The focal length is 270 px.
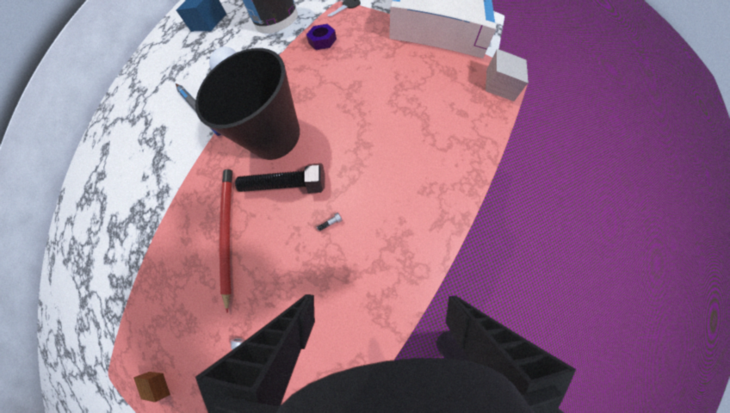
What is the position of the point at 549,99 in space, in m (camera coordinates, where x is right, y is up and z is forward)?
(0.883, 0.512, 0.999)

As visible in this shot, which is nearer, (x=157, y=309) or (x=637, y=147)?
(x=157, y=309)

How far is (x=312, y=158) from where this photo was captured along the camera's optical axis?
26.0 cm

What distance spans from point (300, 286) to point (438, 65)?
28.5 cm

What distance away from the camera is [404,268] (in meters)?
0.233

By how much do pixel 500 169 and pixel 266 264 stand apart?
94.6 centimetres

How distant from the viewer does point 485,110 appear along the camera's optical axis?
0.869 feet

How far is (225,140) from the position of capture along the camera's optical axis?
0.271m

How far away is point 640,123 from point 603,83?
357mm

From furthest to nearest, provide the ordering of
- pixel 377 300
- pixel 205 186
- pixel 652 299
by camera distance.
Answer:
pixel 652 299 → pixel 205 186 → pixel 377 300

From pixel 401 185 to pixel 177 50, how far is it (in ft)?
1.432

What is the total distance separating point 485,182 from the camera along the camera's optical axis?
0.809ft

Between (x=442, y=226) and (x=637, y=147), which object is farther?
(x=637, y=147)

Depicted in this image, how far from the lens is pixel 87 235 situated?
10.15 inches

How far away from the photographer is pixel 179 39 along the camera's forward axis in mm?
331

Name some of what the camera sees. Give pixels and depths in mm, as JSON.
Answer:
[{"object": "ball", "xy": [220, 55], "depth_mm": 260}, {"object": "cup", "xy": [244, 96], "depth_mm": 231}, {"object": "pen", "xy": [225, 237], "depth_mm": 236}, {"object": "cube", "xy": [506, 75], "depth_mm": 233}, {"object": "bolt", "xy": [285, 180], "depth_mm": 237}, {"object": "nut", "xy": [324, 40], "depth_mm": 280}]

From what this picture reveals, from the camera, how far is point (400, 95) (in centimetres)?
27.2

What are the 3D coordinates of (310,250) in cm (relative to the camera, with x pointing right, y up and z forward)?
(-5.0, -4.1, 24.0)
